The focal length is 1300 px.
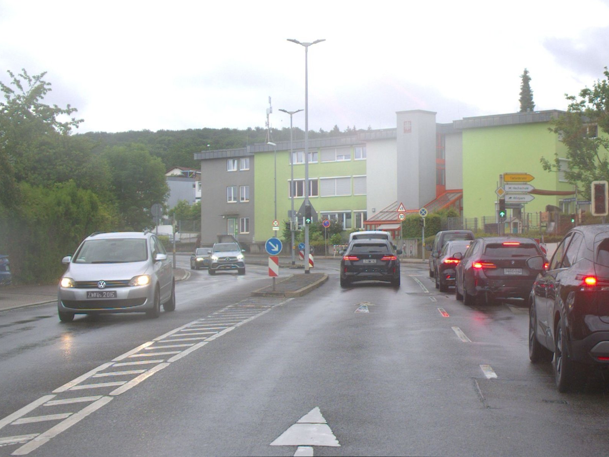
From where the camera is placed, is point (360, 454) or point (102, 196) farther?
point (102, 196)

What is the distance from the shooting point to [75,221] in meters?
44.8

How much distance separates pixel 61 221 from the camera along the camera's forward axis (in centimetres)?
4224

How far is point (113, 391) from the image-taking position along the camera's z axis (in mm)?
11708

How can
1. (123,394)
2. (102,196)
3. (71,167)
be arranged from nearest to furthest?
(123,394) → (102,196) → (71,167)

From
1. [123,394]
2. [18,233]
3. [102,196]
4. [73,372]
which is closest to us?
[123,394]

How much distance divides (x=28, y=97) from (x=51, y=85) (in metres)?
1.49

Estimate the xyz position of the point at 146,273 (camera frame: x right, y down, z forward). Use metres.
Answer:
(-2.80, 0.79, 23.16)

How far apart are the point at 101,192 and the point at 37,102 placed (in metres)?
25.2

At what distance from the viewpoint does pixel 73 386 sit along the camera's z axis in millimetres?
12136

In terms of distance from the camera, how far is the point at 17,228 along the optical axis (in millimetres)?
37376

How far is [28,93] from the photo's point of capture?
2936 inches

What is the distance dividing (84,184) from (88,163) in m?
10.1

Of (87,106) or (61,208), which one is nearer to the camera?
(61,208)

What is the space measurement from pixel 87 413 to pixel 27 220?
28331mm

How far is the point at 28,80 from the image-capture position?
7461cm

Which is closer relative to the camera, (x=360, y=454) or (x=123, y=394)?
(x=360, y=454)

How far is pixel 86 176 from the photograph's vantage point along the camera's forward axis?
56.6 metres

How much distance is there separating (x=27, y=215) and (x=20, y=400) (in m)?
27.4

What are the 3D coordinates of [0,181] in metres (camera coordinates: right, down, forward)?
(-8.56, -1.32, 36.85)

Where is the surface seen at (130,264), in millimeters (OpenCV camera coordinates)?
(-3116, 646, 23459)

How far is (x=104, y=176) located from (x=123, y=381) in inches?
1817

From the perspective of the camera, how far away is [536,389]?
12.6 metres
